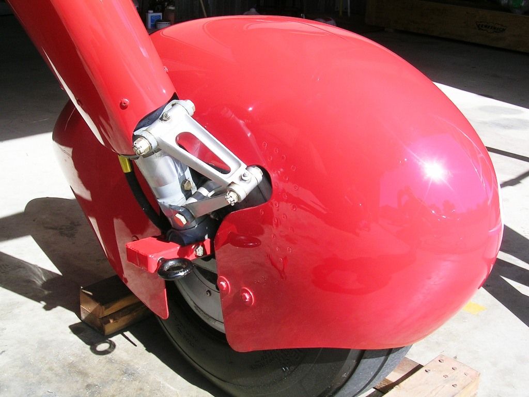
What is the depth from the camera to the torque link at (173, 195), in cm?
108.0
